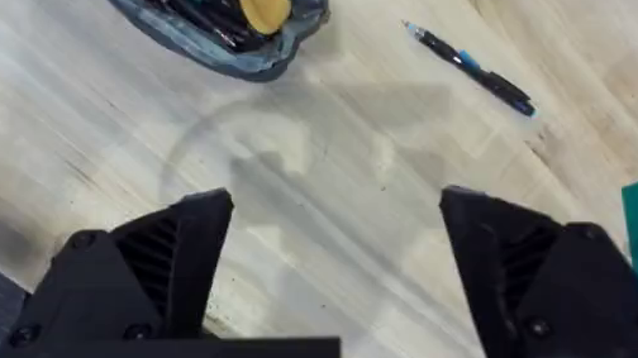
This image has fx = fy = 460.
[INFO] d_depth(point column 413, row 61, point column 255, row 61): 3 inches
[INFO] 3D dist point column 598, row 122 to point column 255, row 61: 13 inches
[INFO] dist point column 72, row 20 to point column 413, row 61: 11 inches
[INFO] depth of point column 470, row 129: 17 inches
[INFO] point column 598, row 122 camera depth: 17 inches
